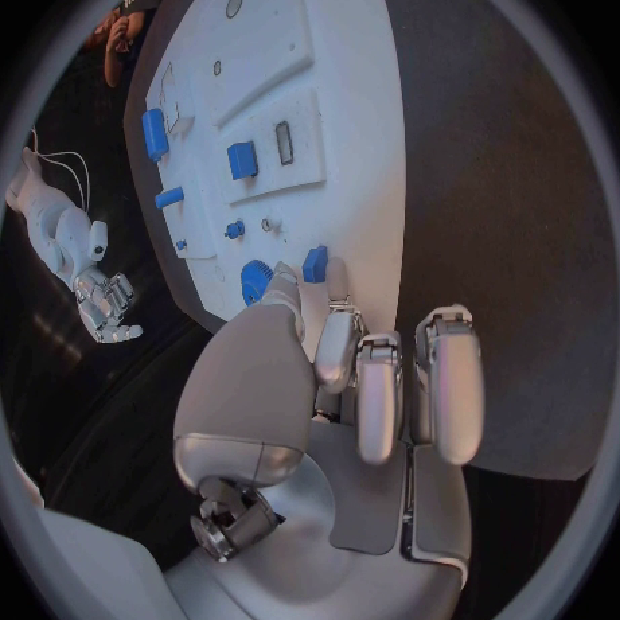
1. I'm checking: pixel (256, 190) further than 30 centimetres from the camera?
No
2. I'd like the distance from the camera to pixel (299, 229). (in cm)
14.8 centimetres
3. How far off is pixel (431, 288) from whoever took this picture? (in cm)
11.5 centimetres
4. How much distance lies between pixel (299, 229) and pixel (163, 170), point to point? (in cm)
27.1 centimetres
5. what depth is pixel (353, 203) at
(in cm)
11.6 centimetres
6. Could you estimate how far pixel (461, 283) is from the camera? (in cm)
10.1 centimetres
